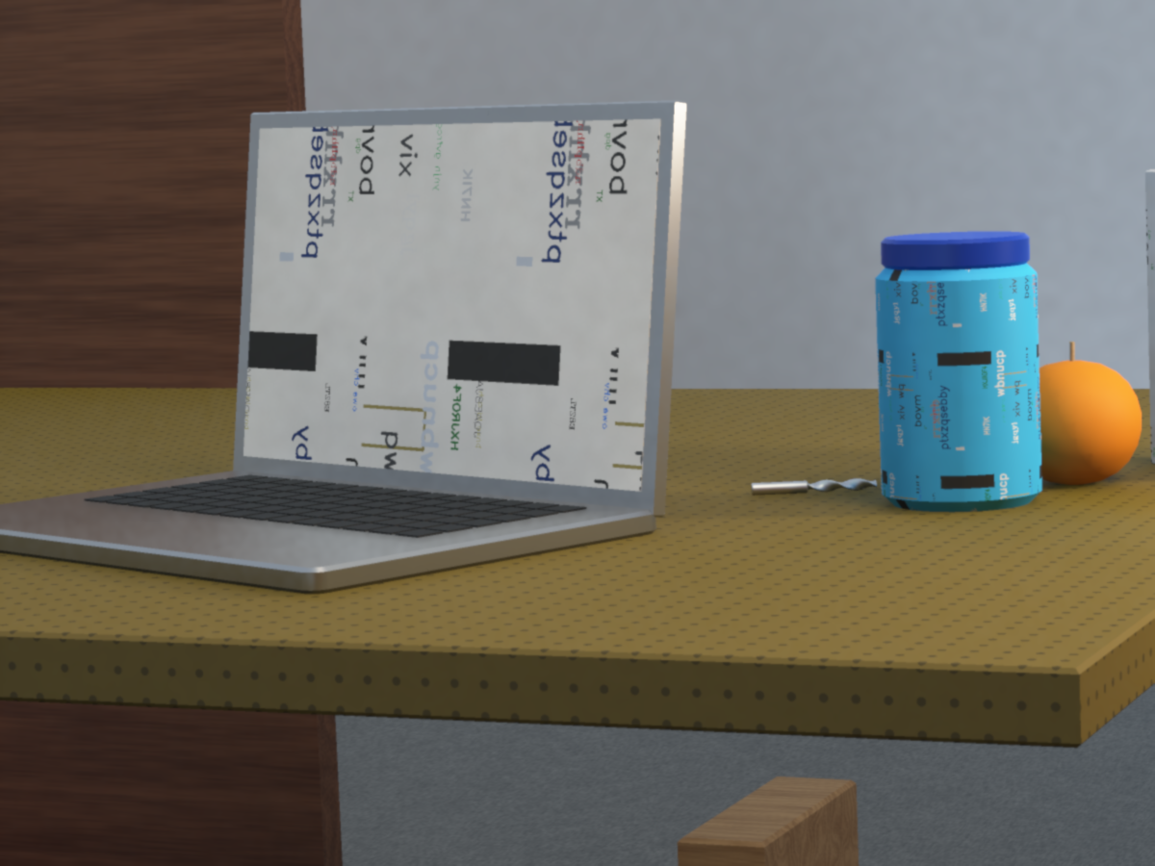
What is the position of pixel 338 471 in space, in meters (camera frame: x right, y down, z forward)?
(-0.129, 0.021, 1.765)

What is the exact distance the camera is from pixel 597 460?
1624 millimetres

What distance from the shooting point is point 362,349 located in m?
1.75

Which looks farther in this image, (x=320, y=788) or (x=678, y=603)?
(x=320, y=788)

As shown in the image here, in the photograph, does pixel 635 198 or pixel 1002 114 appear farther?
pixel 1002 114

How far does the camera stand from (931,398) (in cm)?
162.4

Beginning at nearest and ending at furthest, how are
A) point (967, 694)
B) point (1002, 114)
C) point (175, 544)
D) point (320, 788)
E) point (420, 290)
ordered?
point (967, 694), point (175, 544), point (420, 290), point (320, 788), point (1002, 114)

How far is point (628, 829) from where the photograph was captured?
4.11 m

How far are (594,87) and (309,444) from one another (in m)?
4.17

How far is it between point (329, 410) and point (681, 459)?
234mm

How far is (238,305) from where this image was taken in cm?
280.5

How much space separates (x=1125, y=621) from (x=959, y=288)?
345mm

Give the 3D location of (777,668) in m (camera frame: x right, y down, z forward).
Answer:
(0.076, 0.090, 1.252)

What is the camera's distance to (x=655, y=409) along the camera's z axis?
62.86 inches

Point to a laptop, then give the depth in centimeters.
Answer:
(424, 353), 171.7 centimeters

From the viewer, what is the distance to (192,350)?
9.277 ft

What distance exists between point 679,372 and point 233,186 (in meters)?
3.33

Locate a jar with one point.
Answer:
[959, 371]

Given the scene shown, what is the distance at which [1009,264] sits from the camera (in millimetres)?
1625
